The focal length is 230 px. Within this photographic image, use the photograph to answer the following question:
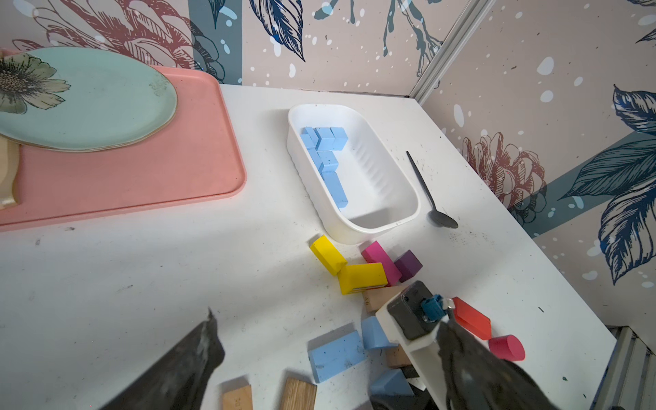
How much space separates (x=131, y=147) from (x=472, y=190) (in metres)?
0.673

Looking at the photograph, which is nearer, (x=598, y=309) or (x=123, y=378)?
(x=123, y=378)

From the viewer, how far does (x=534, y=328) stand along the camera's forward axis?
39.3 centimetres

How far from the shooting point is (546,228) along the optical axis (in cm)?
57.2

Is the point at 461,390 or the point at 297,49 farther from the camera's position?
the point at 297,49

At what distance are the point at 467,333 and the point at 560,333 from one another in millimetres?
518

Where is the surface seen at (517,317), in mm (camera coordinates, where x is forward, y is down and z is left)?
(393, 188, -326)

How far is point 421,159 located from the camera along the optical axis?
22.21 inches

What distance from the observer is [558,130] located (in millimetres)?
521

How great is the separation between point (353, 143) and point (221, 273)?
331 mm

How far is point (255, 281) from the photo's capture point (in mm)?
275

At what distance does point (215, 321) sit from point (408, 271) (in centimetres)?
25.1

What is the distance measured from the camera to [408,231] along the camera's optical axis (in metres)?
0.415

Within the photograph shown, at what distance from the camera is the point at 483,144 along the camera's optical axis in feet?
2.141

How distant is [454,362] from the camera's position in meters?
0.084

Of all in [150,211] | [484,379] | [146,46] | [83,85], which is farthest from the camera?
[146,46]

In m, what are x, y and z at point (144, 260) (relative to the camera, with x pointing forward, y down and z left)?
(0.247, 0.061, 0.196)

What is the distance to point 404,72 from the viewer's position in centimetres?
69.2

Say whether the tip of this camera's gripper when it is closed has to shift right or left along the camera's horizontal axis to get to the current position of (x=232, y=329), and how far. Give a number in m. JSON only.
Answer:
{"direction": "left", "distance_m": 0.099}

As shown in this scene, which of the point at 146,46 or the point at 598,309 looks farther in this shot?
the point at 598,309

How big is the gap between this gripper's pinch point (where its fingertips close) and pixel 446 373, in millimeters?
49

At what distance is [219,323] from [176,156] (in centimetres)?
22.1

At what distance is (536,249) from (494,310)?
0.252 metres

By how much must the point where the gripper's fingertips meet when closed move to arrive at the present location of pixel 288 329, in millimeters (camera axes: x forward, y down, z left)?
(164, 86, 42)

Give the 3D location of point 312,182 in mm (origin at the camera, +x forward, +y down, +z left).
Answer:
(340, -24, 21)

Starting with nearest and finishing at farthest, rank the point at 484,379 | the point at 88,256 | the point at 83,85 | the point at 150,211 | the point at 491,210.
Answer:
1. the point at 484,379
2. the point at 88,256
3. the point at 150,211
4. the point at 83,85
5. the point at 491,210

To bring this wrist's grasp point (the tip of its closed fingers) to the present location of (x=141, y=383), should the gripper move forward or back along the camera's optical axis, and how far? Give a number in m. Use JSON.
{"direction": "back", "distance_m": 0.032}
